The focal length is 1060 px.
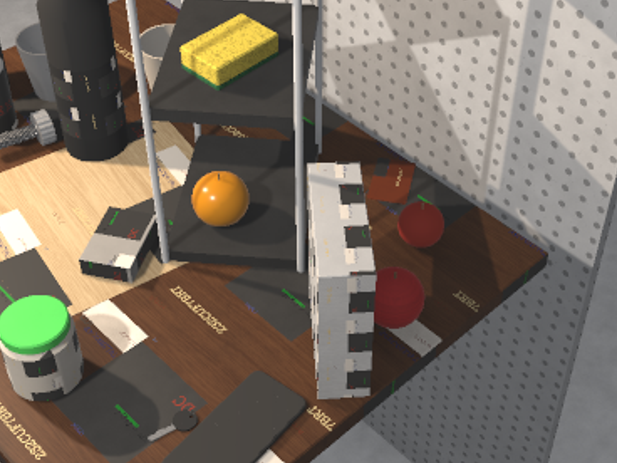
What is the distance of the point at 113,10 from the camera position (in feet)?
5.762

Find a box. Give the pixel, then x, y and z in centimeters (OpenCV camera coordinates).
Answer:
(119, 245), at (-23.3, 1.7, 133.9)

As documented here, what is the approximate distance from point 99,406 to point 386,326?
0.335 meters

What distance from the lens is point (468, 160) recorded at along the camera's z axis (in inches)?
62.09

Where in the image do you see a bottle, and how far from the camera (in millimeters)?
[82,59], 1369 millimeters

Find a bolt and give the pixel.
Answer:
[25, 133]

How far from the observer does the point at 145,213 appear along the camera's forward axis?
1.378 m

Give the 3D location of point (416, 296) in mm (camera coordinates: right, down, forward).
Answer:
(126, 75, 1239)

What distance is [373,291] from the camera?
1.082 m

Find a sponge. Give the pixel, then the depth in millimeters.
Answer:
(230, 51), 1207 millimeters

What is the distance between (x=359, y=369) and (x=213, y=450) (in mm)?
177

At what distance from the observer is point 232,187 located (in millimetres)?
1336

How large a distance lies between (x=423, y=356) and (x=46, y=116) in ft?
2.069

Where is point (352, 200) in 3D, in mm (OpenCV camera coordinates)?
(48, -33, 1140)

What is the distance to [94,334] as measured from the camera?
1.276 meters

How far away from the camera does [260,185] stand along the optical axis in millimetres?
1430

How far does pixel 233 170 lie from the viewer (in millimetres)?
1452

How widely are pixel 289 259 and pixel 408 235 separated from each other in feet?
0.502
